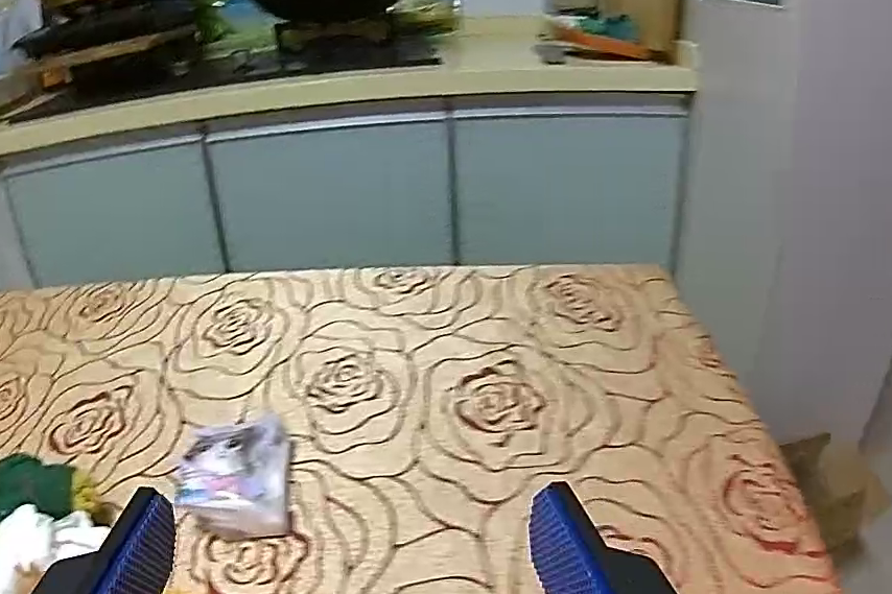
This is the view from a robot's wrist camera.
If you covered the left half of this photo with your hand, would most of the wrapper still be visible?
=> No
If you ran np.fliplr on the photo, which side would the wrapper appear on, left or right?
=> Right
